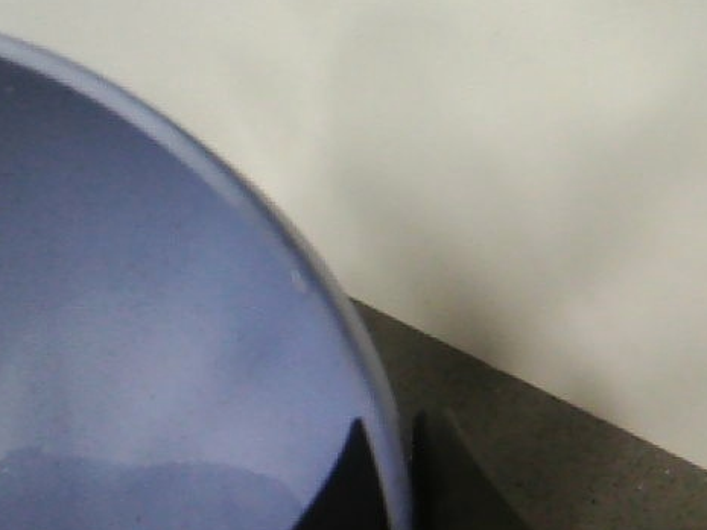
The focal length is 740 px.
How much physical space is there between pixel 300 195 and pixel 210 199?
30.1cm

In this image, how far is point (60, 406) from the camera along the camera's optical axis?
6.18 inches

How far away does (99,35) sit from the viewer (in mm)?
454

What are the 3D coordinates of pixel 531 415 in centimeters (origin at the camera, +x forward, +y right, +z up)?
(38.1, 9.2, -7.8)

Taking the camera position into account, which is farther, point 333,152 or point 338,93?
point 333,152

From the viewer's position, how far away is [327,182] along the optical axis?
41.1cm

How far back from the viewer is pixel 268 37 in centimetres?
36.7

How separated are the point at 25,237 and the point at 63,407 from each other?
0.036 meters

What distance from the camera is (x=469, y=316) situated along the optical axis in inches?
15.95

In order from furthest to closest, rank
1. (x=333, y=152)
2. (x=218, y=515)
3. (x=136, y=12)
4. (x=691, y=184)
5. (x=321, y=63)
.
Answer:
1. (x=136, y=12)
2. (x=333, y=152)
3. (x=321, y=63)
4. (x=691, y=184)
5. (x=218, y=515)

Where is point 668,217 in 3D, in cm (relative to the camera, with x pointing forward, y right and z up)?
(29.0, 12.5, 1.9)

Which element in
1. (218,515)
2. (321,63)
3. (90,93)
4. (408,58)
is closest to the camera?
(90,93)

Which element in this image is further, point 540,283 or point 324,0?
point 540,283

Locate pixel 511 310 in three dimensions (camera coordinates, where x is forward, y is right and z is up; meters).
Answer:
(0.382, 0.082, -0.024)

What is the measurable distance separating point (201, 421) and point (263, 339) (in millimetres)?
24

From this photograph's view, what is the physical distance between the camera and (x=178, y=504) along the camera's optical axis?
5.96 inches

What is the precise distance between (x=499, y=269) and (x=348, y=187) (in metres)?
0.093

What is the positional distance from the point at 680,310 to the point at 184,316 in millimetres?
241

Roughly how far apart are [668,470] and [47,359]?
11.70 inches

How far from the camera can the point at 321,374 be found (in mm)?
135

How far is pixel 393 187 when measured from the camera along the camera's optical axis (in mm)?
380

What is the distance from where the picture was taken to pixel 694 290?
30.3cm

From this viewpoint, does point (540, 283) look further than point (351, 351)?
Yes
